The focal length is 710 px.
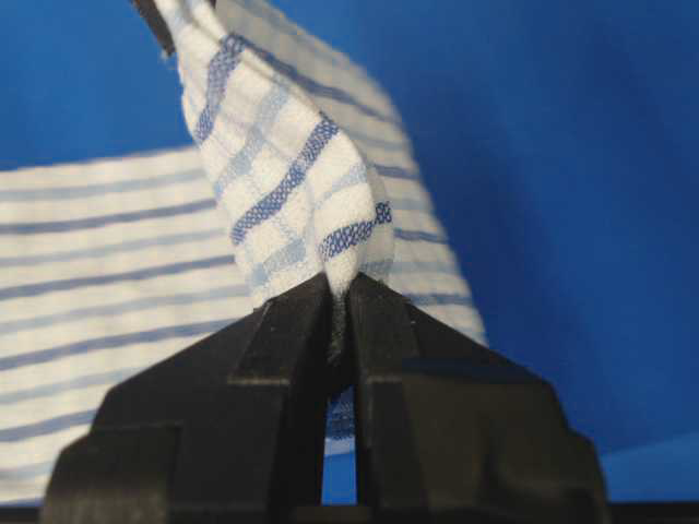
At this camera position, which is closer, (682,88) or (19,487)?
(19,487)

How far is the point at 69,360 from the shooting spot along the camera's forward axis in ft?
0.831

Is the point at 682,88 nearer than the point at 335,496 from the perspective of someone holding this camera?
No

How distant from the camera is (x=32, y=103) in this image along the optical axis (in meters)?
0.312

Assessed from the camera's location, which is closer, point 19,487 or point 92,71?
point 19,487

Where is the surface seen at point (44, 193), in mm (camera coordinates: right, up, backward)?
(-115, 30, -271)

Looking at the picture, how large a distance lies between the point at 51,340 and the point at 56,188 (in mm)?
60

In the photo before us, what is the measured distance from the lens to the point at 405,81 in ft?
1.096

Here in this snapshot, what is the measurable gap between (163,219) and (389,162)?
99 mm

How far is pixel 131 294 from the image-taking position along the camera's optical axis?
0.870 ft

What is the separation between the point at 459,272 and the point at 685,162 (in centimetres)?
12.5

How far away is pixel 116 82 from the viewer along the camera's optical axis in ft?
1.047

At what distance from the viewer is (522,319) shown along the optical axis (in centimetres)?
28.9

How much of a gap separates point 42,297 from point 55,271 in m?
0.011

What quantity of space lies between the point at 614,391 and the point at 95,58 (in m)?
0.267

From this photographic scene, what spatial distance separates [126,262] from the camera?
0.883 feet

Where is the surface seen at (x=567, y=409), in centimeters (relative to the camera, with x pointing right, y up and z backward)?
(8.6, -5.3, -27.5)

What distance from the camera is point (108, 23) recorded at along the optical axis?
33.3cm

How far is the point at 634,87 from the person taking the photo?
343 mm

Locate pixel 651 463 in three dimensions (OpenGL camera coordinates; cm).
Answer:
(11.6, -7.3, -26.9)

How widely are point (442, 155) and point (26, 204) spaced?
0.174 metres
